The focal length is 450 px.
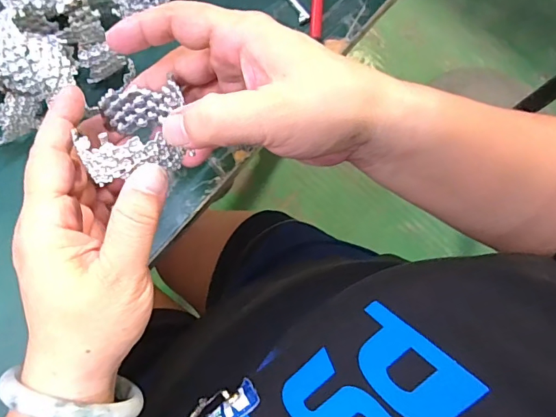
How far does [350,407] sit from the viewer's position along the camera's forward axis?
0.582 ft

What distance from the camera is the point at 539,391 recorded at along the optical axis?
0.512ft

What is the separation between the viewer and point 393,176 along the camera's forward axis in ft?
0.805

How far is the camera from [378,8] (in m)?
0.347

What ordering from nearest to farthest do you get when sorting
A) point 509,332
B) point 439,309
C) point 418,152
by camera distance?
point 509,332, point 439,309, point 418,152

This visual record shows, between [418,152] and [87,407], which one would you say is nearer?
[87,407]

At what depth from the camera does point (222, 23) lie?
202 millimetres

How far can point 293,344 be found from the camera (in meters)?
0.228

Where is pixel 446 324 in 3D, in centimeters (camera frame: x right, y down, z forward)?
(6.7, 4.7, 18.7)

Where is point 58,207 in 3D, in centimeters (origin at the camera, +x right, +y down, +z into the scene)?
(-9.9, -0.1, 19.5)

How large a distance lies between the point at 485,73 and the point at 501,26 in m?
0.184

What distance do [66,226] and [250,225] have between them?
13.36 inches

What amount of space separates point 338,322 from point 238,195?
0.853 m

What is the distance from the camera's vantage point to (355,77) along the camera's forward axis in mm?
200

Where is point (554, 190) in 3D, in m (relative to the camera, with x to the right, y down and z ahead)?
(0.150, -0.010, 0.255)

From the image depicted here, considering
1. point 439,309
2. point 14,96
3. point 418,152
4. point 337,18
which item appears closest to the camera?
point 439,309

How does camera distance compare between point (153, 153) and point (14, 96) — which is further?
point (14, 96)

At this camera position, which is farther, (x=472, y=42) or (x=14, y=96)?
(x=472, y=42)

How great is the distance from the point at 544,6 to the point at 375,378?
1272mm

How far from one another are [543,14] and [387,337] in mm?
1253

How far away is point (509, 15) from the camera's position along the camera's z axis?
1.163 meters

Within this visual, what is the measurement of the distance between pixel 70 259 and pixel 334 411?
12.7 cm

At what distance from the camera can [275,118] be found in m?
0.186
